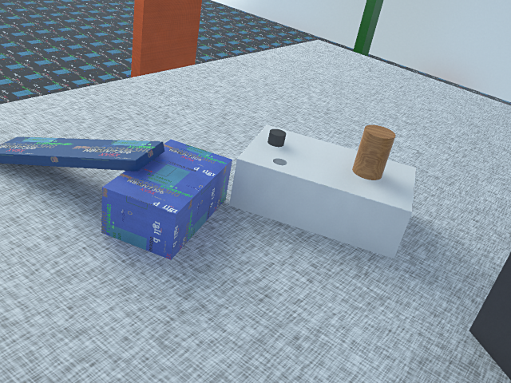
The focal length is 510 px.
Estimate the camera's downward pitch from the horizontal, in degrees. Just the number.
30

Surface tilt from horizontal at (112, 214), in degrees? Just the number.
90

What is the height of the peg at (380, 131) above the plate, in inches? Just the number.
2

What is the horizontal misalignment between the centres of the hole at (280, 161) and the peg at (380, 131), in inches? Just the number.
4

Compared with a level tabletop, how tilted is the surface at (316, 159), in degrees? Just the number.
0

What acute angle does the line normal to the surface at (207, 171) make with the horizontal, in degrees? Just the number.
90

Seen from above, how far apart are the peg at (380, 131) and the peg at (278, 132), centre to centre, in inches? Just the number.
4

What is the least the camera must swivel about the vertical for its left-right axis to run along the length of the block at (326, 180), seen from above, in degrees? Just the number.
18

